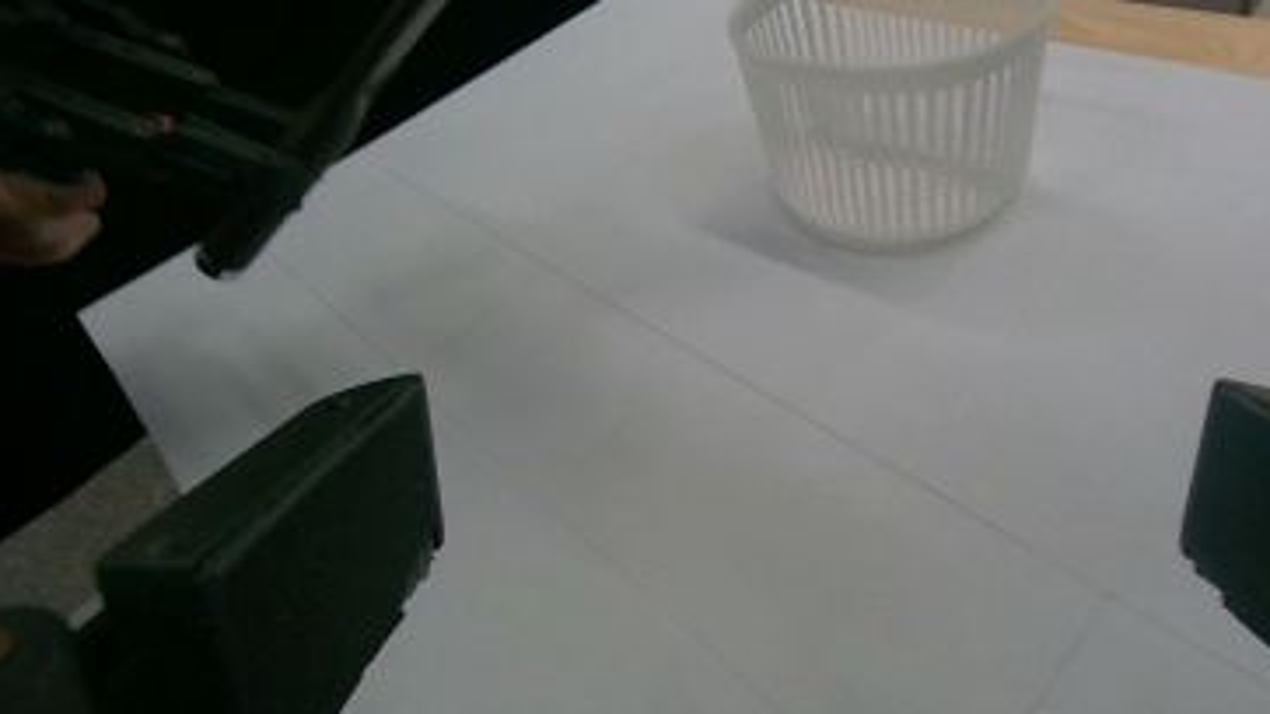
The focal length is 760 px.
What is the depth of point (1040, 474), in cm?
26.8
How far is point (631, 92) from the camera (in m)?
0.520
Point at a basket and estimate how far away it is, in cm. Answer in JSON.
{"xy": [890, 47], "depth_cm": 38.0}
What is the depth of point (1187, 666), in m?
0.217
